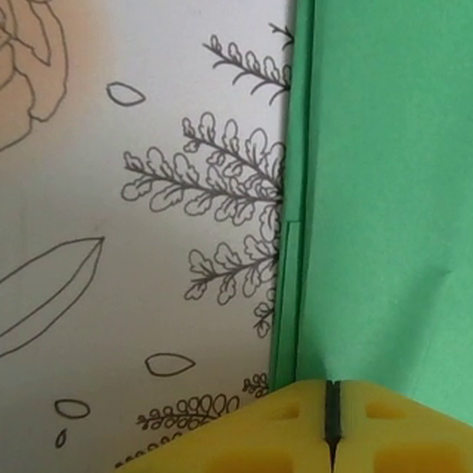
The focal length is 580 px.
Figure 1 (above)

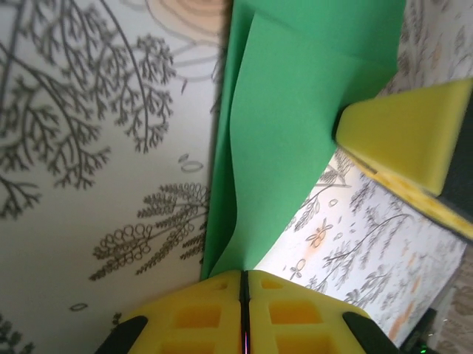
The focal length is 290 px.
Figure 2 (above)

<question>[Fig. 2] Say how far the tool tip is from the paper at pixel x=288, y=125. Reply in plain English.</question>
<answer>Distance from the fingertips to the paper at pixel x=288, y=125: 5.2 centimeters.</answer>
